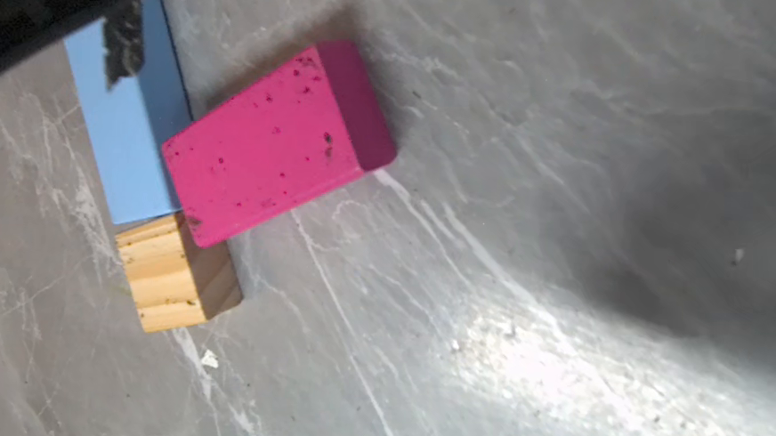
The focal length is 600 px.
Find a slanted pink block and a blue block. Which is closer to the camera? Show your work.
Slanted pink block: at (300, 134), depth ≈ 13.4 cm
Blue block: at (133, 112), depth ≈ 16.3 cm
Comparison: 13.4 < 16.3
Closer: slanted pink block
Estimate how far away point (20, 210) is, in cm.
23.2
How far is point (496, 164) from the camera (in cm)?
12.8
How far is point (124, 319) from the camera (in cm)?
21.0
